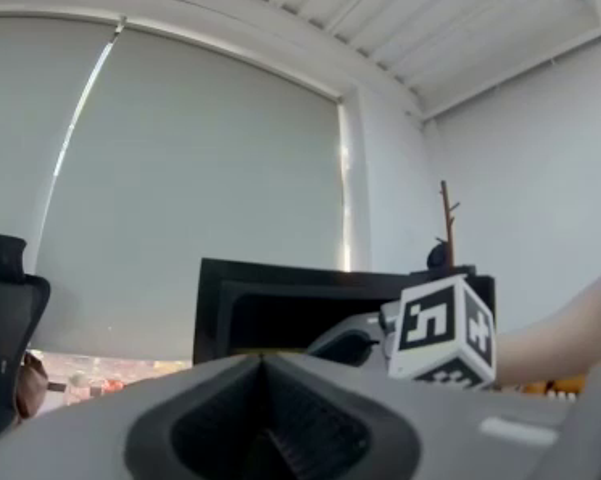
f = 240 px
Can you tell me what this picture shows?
A wide-angle view from a gripper shows its grey and black jaws, a cube with black-and-white markers, a bare arm, a dark screen-like object and large window blinds in a white room.

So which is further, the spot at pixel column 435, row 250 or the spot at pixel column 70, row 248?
the spot at pixel column 435, row 250

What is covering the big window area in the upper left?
Pale grey roller blinds

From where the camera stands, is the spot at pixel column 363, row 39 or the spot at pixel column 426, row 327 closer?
the spot at pixel column 426, row 327

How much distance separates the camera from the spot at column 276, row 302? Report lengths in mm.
244 millimeters

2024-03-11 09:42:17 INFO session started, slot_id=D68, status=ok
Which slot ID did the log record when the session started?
The log recorded slot ID D68.

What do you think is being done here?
Someone seems to be using a hand-held gripper fitted with a marker cube, perhaps to record a manipulation task.

